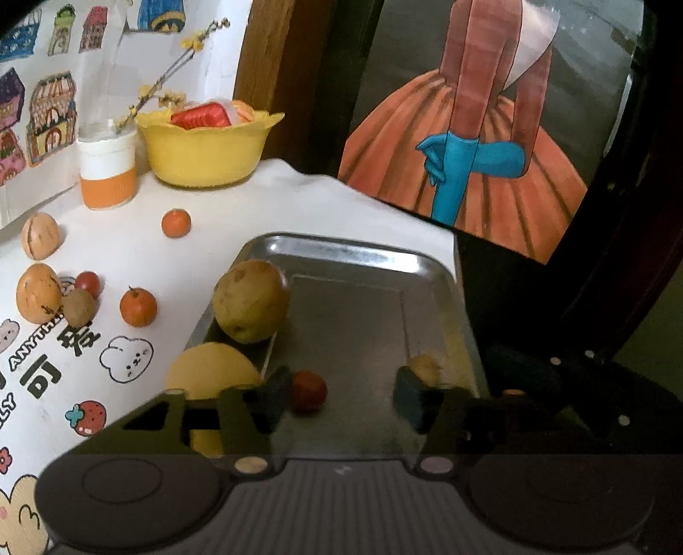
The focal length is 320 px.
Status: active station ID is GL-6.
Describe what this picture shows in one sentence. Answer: A dark gripper is positioned over a metal tray with round fruit-like items in it, on a white table with a cartoon-print cover, a yellow bowl, a white and orange cup, and a painting of a figure in an orange skirt behind.
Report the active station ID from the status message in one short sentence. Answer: The active station ID is GL-6.
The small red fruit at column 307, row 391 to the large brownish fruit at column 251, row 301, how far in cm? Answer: My estimate is 6.4 cm.
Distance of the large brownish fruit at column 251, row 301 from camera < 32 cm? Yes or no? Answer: Yes.
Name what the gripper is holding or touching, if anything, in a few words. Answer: Nothing held between the fingers.
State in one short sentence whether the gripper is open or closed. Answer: The gripper is open.
